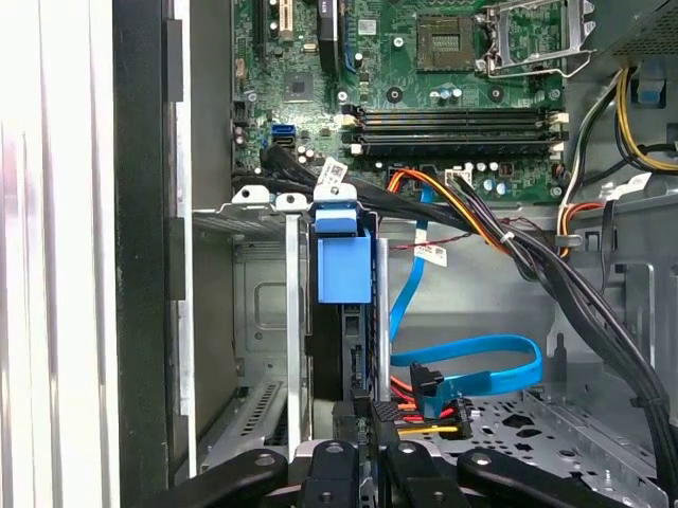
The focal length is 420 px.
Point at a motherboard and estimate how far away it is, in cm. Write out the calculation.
Location: (379, 87)
Edges: (233, 102), (563, 102)
Apparent span = 563 - 233 = 330 px
Physical span ≈ 24.1 cm
Depth = focal length * physical span / apparent span = 420 * 24.1 / 330 = 30.7 cm
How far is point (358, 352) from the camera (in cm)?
17.4
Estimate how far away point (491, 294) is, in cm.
32.6
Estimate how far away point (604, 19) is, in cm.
27.1
